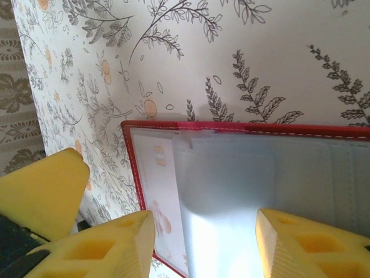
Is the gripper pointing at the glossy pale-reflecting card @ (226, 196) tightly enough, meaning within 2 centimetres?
yes
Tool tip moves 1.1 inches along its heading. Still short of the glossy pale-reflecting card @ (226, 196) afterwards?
no
